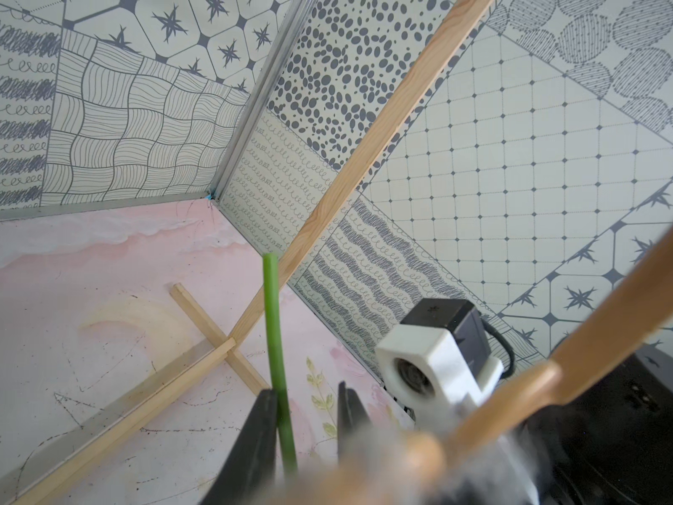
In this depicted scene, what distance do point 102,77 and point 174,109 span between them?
139 mm

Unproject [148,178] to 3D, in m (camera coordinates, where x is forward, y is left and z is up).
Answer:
(0.573, 0.412, 0.152)

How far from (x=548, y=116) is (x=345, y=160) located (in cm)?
35.6

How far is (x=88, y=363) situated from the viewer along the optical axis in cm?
32.5

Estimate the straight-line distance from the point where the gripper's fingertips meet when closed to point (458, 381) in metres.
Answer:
0.070

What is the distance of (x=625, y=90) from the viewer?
0.458 metres

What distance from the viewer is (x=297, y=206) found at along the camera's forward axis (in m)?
0.717

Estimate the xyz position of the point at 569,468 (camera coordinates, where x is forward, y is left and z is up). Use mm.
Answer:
(173, -127, -111)

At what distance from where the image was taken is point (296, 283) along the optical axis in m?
0.771

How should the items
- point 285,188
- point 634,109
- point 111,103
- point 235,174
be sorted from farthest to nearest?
point 235,174 → point 285,188 → point 634,109 → point 111,103

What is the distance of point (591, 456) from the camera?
0.166 metres

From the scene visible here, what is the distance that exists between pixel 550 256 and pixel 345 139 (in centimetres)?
44.2

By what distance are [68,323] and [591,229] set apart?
80.0cm

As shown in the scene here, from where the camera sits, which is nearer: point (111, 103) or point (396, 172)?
point (111, 103)

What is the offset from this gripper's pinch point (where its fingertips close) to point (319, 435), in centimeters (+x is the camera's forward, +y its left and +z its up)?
(37.1, 2.1, -23.0)

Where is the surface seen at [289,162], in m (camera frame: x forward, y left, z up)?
(0.696, 0.122, 0.212)

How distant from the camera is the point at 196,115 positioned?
1.878 feet

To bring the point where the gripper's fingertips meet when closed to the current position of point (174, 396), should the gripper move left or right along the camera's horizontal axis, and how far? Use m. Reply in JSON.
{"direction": "left", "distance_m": 0.205}

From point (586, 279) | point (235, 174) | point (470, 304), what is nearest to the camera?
point (470, 304)

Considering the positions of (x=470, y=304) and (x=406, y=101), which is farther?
(x=406, y=101)

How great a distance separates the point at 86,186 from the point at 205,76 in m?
0.297

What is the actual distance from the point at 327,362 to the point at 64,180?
57.5cm

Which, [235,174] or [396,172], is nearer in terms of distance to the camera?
[396,172]

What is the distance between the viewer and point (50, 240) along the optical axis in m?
0.390

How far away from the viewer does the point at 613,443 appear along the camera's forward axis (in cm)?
15.9

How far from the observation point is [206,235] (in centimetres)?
61.8

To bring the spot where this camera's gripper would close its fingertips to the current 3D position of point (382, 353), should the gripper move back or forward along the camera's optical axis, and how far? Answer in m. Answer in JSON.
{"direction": "forward", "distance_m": 0.044}
